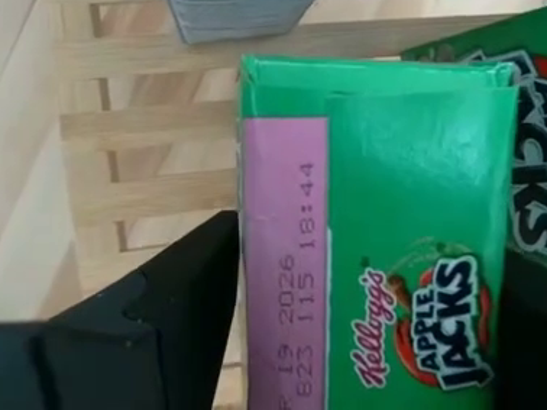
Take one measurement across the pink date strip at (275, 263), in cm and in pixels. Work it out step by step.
True span ≈ 1.3 cm
Edges: (245, 263), (326, 263)
Span in pixels = 326 - 245 = 81 px
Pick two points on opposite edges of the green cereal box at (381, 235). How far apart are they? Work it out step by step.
True span ≈ 4.0 cm
Edges: (244, 232), (506, 238)
Span in pixels = √((506 - 244)² + (238 - 232)²) = 262 px
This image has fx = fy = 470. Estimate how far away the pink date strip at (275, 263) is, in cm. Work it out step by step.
Depth = focal length × true span / span in pixels = 470 × 1.3 / 81 = 7.5 cm
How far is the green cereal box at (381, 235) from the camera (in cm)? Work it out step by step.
Depth = focal length × true span / span in pixels = 470 × 4.0 / 262 = 7.2 cm
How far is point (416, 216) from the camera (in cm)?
7.1
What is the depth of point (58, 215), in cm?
32.9
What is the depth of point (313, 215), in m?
0.07
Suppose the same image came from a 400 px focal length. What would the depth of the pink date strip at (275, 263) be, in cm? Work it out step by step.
Depth = focal length × true span / span in pixels = 400 × 1.3 / 81 = 6.4 cm
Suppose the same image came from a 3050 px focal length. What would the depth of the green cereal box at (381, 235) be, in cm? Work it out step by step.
Depth = focal length × true span / span in pixels = 3050 × 4.0 / 262 = 46.6 cm
